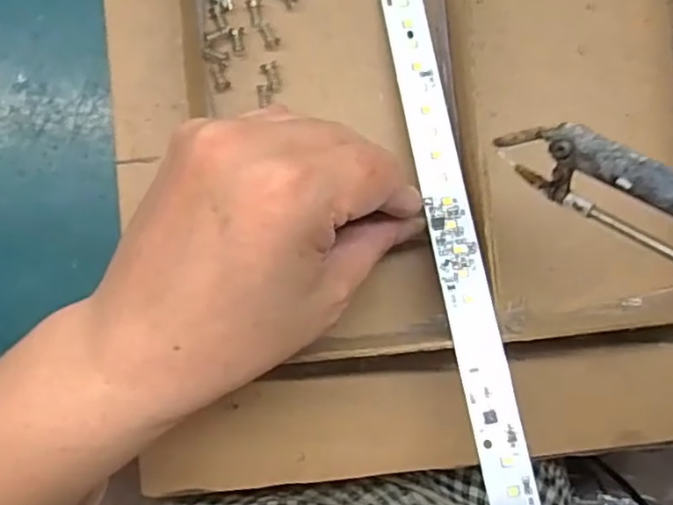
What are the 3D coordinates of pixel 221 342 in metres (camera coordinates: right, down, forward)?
(-0.033, 0.026, 0.189)

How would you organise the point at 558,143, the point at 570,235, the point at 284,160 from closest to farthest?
1. the point at 284,160
2. the point at 558,143
3. the point at 570,235

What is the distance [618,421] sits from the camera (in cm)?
27.0

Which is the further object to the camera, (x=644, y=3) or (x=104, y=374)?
(x=644, y=3)

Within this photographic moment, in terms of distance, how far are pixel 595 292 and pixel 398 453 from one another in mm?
110

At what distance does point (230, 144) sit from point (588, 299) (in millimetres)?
174

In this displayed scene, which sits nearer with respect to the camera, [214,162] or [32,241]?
[214,162]

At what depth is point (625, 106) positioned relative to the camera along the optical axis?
0.283 metres

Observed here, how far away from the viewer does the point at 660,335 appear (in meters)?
0.271

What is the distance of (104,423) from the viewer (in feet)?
0.643

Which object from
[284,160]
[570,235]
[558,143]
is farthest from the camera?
[570,235]

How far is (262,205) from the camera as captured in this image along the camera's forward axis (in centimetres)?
17.4

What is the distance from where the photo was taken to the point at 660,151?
0.929 ft

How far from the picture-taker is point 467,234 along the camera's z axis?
0.247 metres

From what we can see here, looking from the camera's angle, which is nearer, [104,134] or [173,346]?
[173,346]

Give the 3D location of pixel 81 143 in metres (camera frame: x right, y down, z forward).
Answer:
(-0.107, -0.046, 0.279)

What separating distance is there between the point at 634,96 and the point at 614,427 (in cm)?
14.9

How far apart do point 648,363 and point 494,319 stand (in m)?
0.090

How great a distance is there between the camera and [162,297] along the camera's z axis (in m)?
0.188

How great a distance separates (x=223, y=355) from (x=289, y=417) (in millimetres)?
88

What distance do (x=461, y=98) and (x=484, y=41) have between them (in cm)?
2.8

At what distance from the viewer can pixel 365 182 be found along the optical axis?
194mm

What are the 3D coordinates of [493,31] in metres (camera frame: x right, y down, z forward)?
(0.070, -0.098, 0.280)
